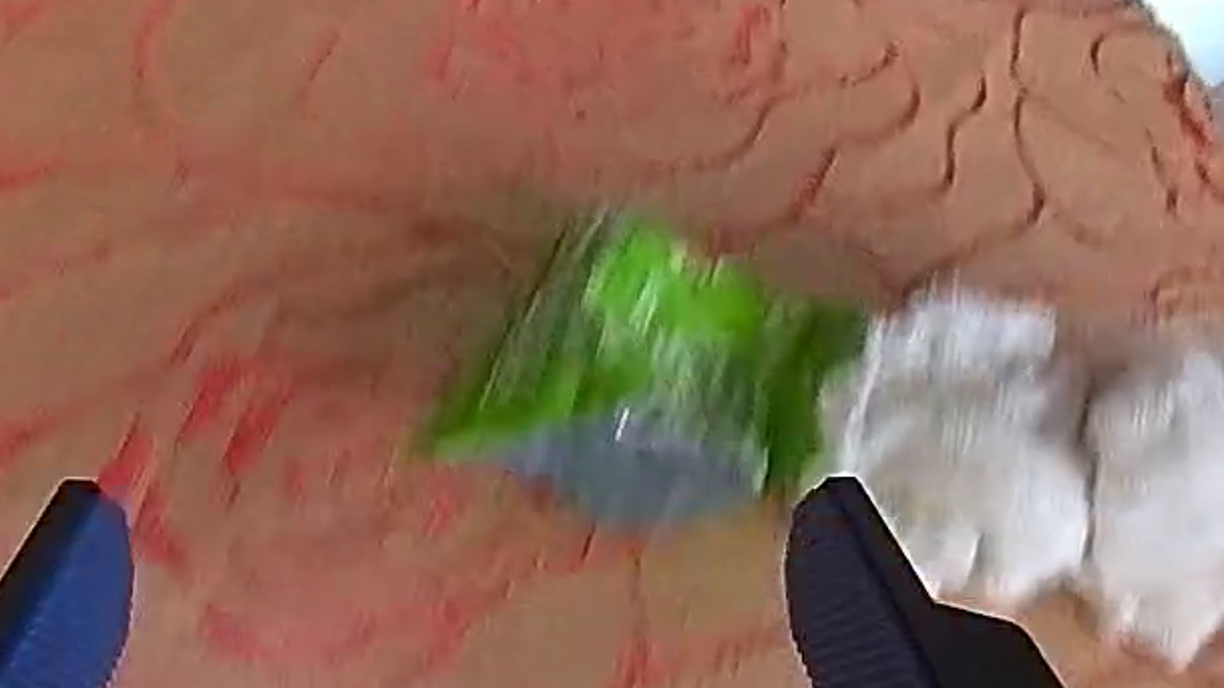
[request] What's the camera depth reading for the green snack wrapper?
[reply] I'd say 6.4 inches.
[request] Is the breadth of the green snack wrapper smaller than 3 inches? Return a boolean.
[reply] true
